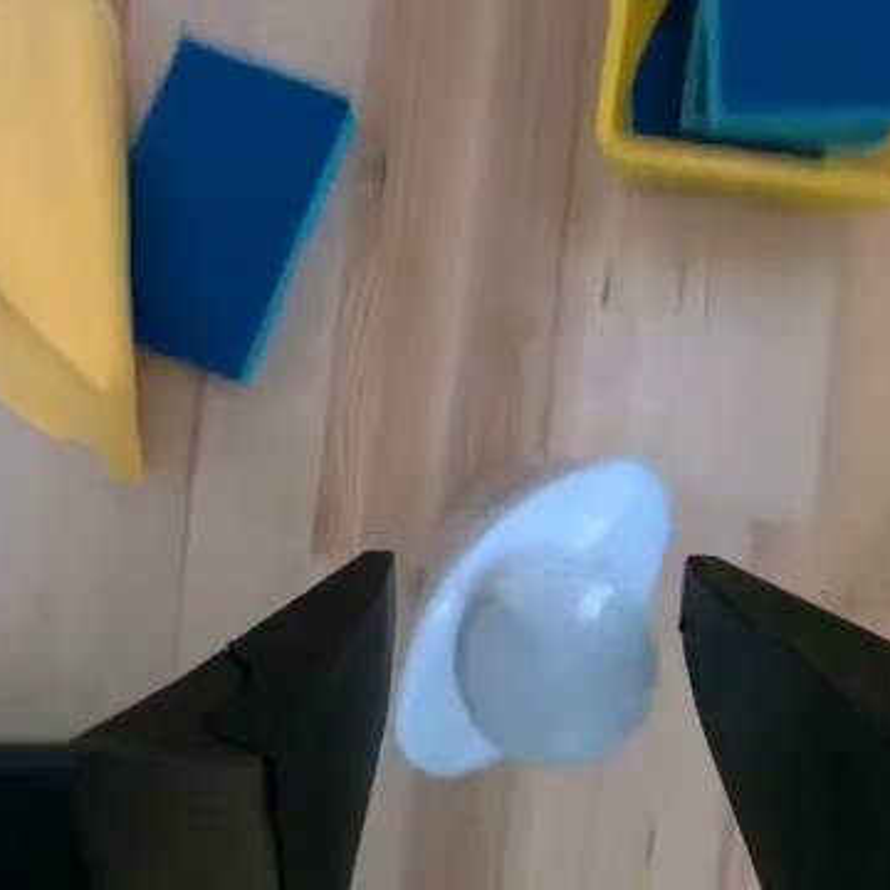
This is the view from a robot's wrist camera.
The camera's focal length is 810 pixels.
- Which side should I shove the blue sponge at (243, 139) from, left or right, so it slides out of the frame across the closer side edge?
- right
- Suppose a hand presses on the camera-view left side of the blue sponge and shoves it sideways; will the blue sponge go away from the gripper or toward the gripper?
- toward the gripper
